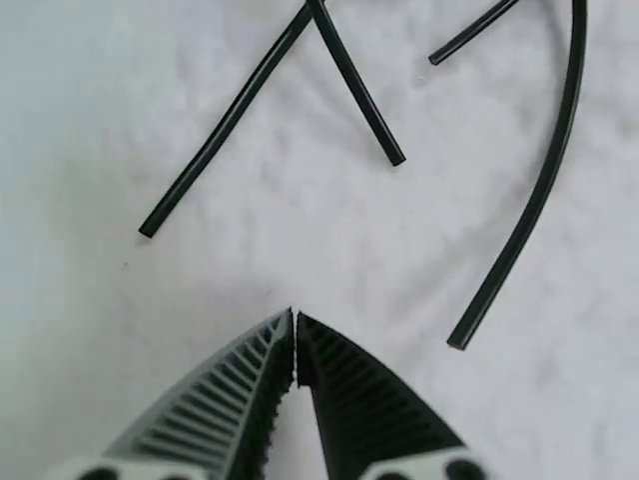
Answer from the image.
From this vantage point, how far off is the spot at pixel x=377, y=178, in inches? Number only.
5.8
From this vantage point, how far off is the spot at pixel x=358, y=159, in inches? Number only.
5.9
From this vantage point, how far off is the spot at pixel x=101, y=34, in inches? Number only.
7.1
